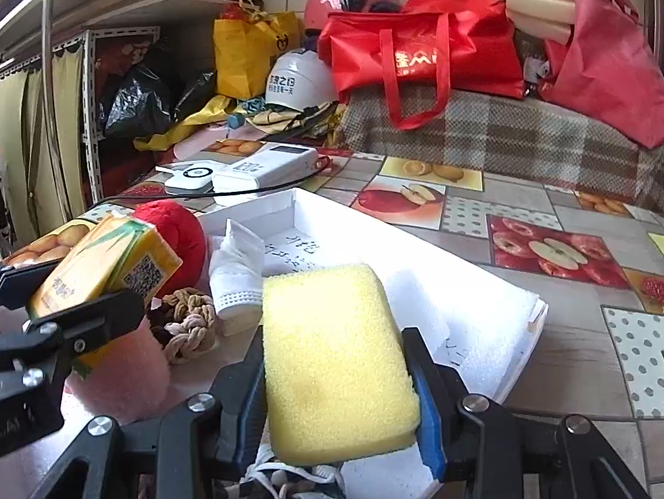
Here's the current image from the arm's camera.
camera-to-yellow sponge distance: 8.8 cm
the yellow sponge width, estimated: 3.9 cm
